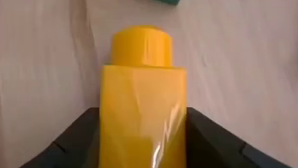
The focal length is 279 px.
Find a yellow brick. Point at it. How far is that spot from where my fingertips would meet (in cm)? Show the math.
Where the fingertips would meet: at (142, 118), depth ≈ 10.9 cm
Yellow brick: at (143, 117), depth ≈ 9.5 cm
Ahead = object depth − fingertip depth = 9.5 − 10.9 = -1.4 cm
Right of the fingertips ≈ -0.1 cm
Down from the fingertips ≈ -0.3 cm
Straight-line distance = √(ahead² + right² + down²) = √((-1.4)² + (-0.1)² + (-0.3)²) = 1.4 cm
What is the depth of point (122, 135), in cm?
9.3
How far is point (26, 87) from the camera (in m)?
0.128
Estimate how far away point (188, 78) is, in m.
0.134
